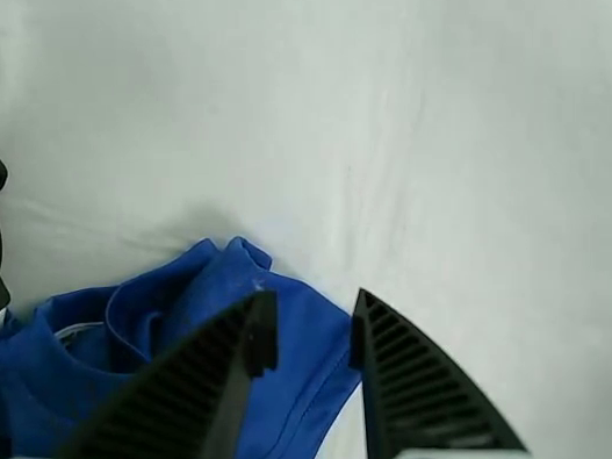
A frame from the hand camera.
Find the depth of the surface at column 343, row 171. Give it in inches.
9.2 inches
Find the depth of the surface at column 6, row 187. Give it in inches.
9.5 inches
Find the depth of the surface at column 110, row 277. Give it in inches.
9.6 inches
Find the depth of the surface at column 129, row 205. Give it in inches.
9.4 inches
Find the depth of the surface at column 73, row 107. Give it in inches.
9.3 inches
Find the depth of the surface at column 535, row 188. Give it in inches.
9.0 inches
